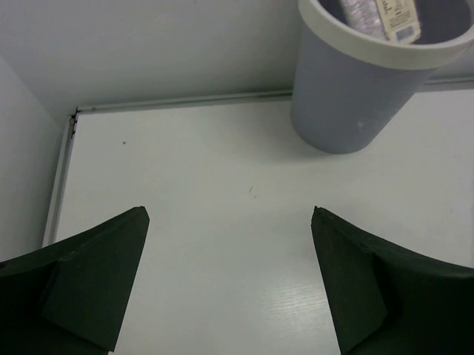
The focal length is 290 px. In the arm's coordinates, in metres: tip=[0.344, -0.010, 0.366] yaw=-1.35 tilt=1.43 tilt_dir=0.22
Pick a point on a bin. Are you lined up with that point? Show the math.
Bin: pixel (348, 96)
Going straight down, the gripper lands at: (231, 311)
Offset right in the picture ~ 0.180 m
Offset up in the picture ~ 0.279 m
Picture right, in the arm's axes = (cos(yaw), sin(yaw)) = (cos(-1.35), sin(-1.35)) = (0.219, -0.976)
Picture up, in the arm's axes = (-sin(yaw), cos(yaw)) = (0.976, 0.219)
Move = offset right * picture right + offset up * picture up = 0.180 * (0.219, -0.976) + 0.279 * (0.976, 0.219) = (0.312, -0.115) m
New position = tip + move = (0.344, -0.010) + (0.312, -0.115) = (0.656, -0.125) m
Length of the move = sqrt(0.312**2 + (-0.115)**2) = 0.333 m
Lined up (within 0.02 m)? 0.333 >= 0.02, so no
